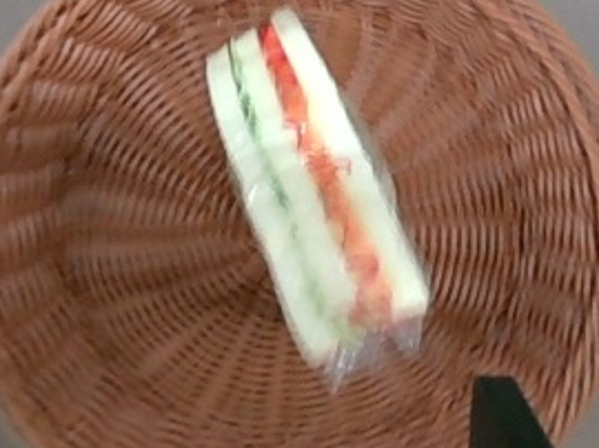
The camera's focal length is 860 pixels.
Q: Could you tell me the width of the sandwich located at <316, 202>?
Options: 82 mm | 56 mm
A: 56 mm
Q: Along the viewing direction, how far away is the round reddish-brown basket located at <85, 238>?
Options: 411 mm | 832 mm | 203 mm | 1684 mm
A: 411 mm
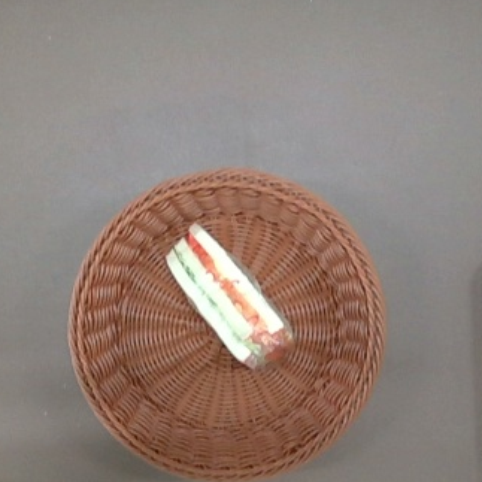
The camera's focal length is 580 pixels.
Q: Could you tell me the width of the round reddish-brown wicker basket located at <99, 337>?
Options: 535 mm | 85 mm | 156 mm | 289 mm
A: 289 mm
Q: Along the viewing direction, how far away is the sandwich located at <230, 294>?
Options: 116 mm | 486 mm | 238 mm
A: 486 mm
